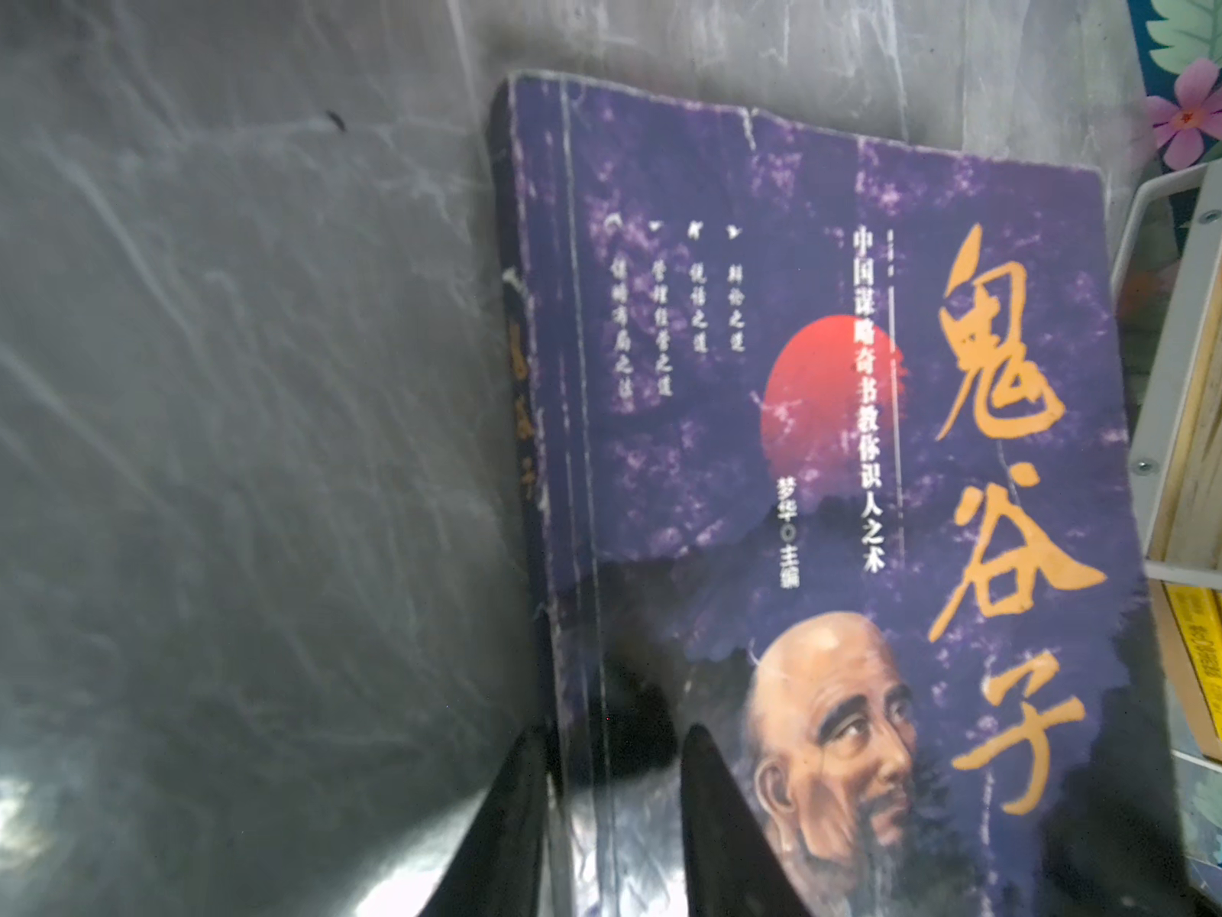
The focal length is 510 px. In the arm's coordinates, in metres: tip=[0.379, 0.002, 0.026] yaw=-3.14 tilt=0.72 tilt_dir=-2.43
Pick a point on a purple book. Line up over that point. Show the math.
Purple book: at (819, 396)
Spot straight below the gripper: (614, 760)
Offset right in the picture ≈ 0.043 m
Offset up in the picture ≈ 0.064 m
Picture right, in the arm's axes = (cos(yaw), sin(yaw)) = (cos(-3.14), sin(-3.14)) = (-1.000, -0.002)
Picture up, in the arm's axes = (-sin(yaw), cos(yaw)) = (0.002, -1.000)
Move = offset right * picture right + offset up * picture up = 0.043 * (-1.000, -0.002) + 0.064 * (0.002, -1.000) = (-0.043, -0.064) m
Target = tip + move = (0.379, 0.002) + (-0.043, -0.064) = (0.336, -0.062) m
Distance to move = sqrt((-0.043)^2 + (-0.064)^2) = 0.077 m
Lined up before moving (within 0.02 m)? 0.077 >= 0.02, so no
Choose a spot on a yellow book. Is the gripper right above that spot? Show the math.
Yellow book: at (1195, 609)
Spot straight below the gripper: (614, 760)
Offset right in the picture ≈ 0.261 m
Offset up in the picture ≈ -0.007 m, ignoring height (the point only appears above the landing spot because of the viewpoint)
Picture right, in the arm's axes = (cos(yaw), sin(yaw)) = (cos(-3.14), sin(-3.14)) = (-1.000, -0.002)
Picture up, in the arm's axes = (-sin(yaw), cos(yaw)) = (0.002, -1.000)
Move = offset right * picture right + offset up * picture up = 0.261 * (-1.000, -0.002) + (-0.007) * (0.002, -1.000) = (-0.261, 0.006) m
Target = tip + move = (0.379, 0.002) + (-0.261, 0.006) = (0.118, 0.008) m
Distance to move = sqrt((-0.261)^2 + 0.006^2) = 0.261 m
Lined up (within 0.02 m)? 0.261 >= 0.02, so no
